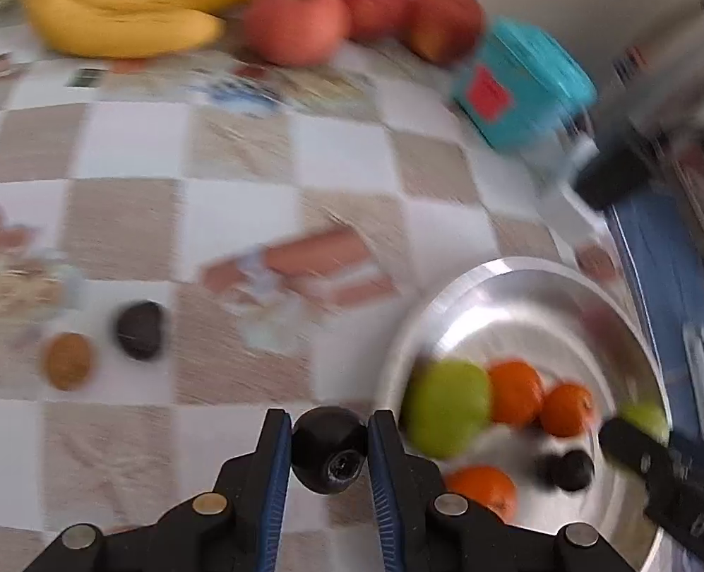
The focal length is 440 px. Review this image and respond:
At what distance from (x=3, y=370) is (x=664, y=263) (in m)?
0.543

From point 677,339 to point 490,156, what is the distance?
9.97 inches

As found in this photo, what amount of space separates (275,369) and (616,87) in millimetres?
427

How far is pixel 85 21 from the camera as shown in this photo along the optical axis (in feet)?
0.711

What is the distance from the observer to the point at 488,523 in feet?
0.233

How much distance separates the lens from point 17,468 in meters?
0.140

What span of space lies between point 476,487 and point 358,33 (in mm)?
335

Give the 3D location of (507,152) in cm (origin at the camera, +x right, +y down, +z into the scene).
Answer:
(13.1, -11.2, 33.6)

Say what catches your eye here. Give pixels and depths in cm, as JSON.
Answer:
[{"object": "small dark round fruit", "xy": [330, 459], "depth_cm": 11.4}]

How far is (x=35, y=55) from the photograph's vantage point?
0.230 metres

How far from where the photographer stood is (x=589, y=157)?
0.295 meters

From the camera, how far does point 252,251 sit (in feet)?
0.725

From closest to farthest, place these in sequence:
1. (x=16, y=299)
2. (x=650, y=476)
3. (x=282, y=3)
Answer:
(x=650, y=476), (x=16, y=299), (x=282, y=3)

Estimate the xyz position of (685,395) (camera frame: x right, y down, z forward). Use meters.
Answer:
(0.314, 0.096, 0.307)

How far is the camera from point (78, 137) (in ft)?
0.695

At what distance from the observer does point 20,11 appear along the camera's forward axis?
24.5 centimetres

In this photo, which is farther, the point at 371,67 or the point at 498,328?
the point at 371,67

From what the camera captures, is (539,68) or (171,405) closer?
(171,405)
